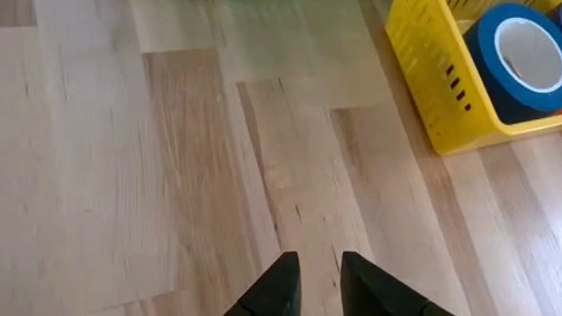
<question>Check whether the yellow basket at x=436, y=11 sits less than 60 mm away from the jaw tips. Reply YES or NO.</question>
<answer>NO</answer>
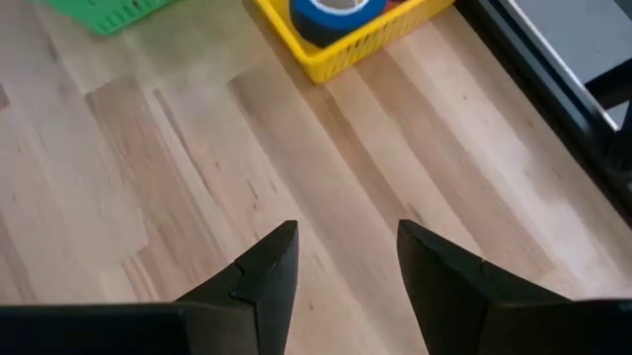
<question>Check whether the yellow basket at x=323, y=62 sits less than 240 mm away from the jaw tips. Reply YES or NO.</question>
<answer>YES</answer>
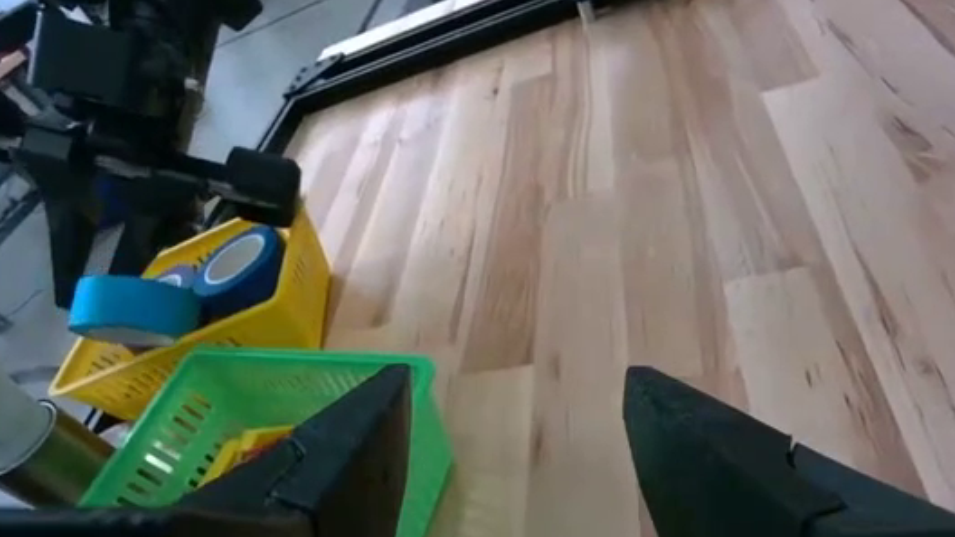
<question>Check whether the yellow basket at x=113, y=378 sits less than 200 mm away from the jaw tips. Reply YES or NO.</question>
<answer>NO</answer>
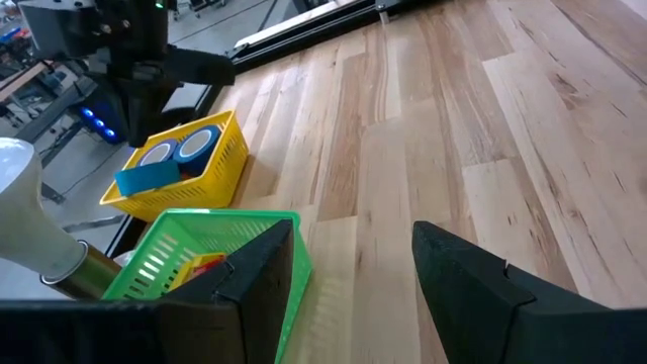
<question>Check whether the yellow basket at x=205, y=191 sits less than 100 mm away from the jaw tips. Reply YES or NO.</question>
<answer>NO</answer>
